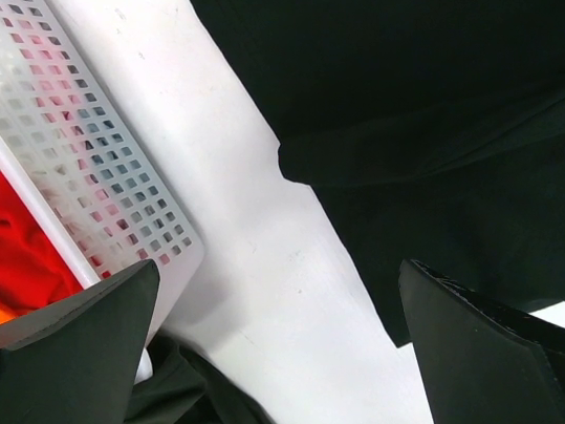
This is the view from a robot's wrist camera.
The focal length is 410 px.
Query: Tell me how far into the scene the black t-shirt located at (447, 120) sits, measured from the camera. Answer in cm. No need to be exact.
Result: 18 centimeters
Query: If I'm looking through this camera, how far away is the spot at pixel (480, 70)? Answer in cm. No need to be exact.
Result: 17 centimeters
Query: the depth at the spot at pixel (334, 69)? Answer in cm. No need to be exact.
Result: 20 centimeters
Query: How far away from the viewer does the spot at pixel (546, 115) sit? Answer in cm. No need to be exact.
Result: 16 centimeters
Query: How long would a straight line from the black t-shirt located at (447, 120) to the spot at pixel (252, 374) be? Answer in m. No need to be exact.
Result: 0.25 meters
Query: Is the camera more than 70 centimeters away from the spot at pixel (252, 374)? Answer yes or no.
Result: no
